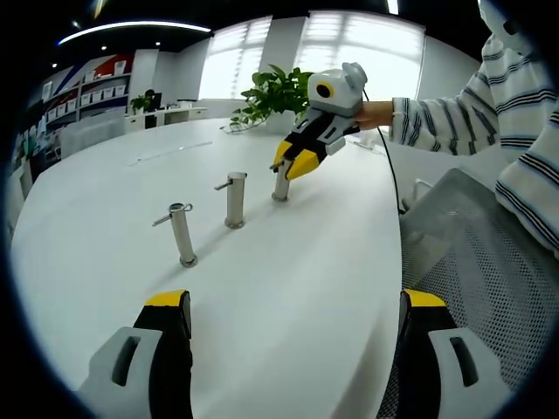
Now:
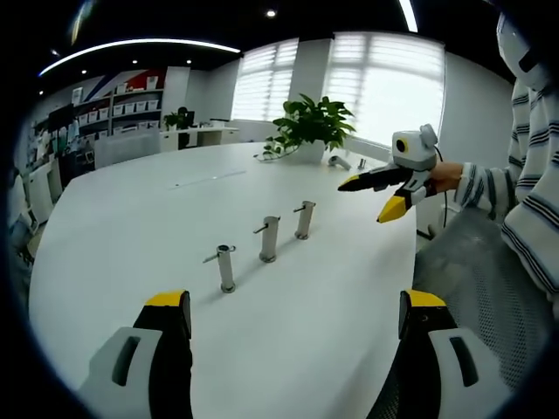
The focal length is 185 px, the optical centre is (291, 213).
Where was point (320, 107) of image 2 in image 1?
[290, 79]
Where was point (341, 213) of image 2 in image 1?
[314, 178]
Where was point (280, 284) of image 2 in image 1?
[251, 252]
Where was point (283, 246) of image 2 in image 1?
[253, 210]
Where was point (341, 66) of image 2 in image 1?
[314, 44]
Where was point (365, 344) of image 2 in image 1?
[362, 319]
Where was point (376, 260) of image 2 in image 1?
[358, 224]
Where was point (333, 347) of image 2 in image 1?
[324, 326]
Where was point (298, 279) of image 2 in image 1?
[272, 246]
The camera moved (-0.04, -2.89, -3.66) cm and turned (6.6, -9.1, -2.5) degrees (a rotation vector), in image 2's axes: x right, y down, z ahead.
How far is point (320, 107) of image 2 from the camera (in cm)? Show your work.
Match in image 1: (290, 79)
Lens distortion: too large to triangulate
Depth ≈ 82.4 cm
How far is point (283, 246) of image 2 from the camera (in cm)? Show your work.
Match in image 1: (253, 210)
Lens distortion: small
Without the rotation = (253, 210) rotated by (-6.6, 9.1, 2.5) degrees = (283, 230)
Shift in y = 230 - 246 = -16 px
Pixels from centre = 230 - 213 = 17 px
Depth = (focal length · move down - pixels from centre · move ahead) / shift = (185 · (-2.89) - 17 · (-3.66)) / (-16) = (-534.65 - (-62.22)) / (-16) = -472.43 / (-16) = 29.5 cm
